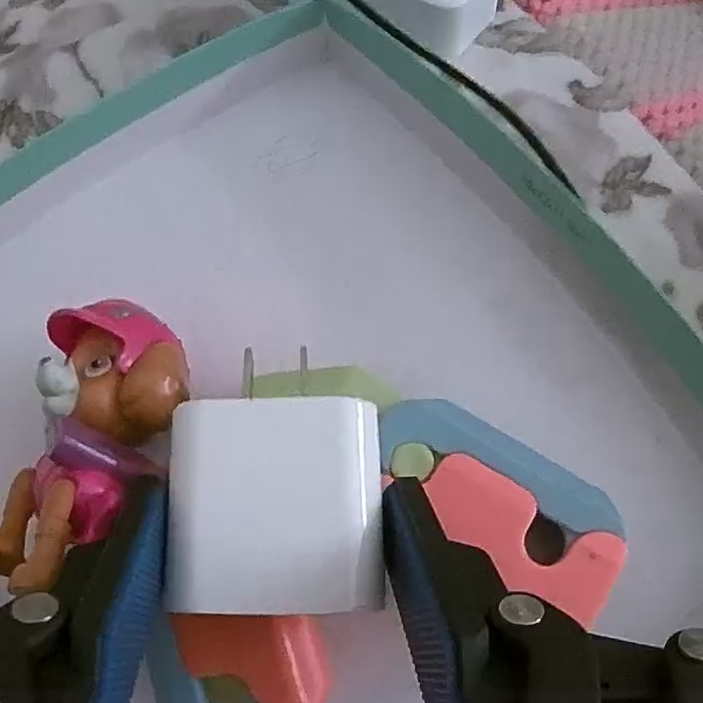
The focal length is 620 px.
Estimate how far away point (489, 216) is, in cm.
18.2
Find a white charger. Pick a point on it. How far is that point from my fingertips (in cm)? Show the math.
Where the fingertips would meet: pixel (273, 499), depth ≈ 12.9 cm
White charger: pixel (270, 480), depth ≈ 10.6 cm
Ahead = object depth - fingertip depth = 10.6 - 12.9 = -2.3 cm
Right of the fingertips ≈ -0.1 cm
Down from the fingertips ≈ -1.0 cm
Total distance = √(ahead² + right² + down²) = √((-2.3)² + (-0.1)² + (-1.0)²) = 2.5 cm
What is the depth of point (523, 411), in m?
0.156
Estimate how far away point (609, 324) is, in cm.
15.8
